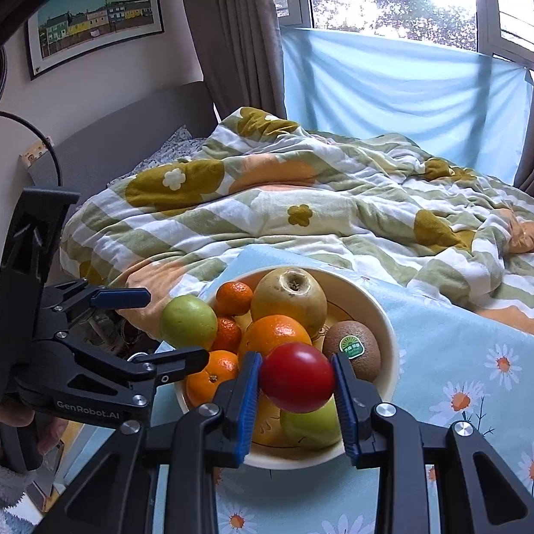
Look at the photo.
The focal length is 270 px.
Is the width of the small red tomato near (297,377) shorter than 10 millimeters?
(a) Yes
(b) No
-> b
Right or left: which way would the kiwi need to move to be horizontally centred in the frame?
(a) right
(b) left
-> b
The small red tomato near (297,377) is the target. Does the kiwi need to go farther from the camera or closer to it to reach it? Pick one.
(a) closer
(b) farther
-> a
